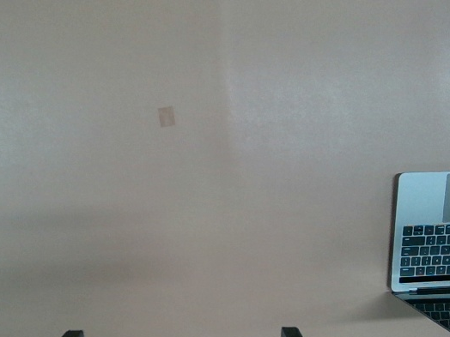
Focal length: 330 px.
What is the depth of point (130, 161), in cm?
53.3
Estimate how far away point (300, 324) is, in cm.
58.8
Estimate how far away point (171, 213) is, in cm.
54.9
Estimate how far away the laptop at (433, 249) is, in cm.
53.2
